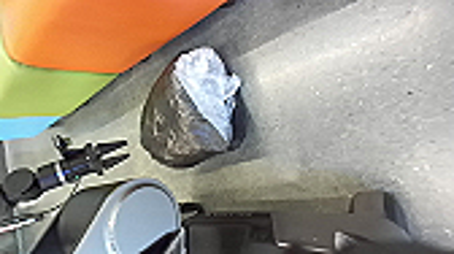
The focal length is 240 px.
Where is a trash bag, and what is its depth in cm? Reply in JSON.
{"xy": [190, 106], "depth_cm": 60.6}
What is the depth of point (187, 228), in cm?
61.1
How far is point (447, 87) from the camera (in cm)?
45.6
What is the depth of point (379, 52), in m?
0.521
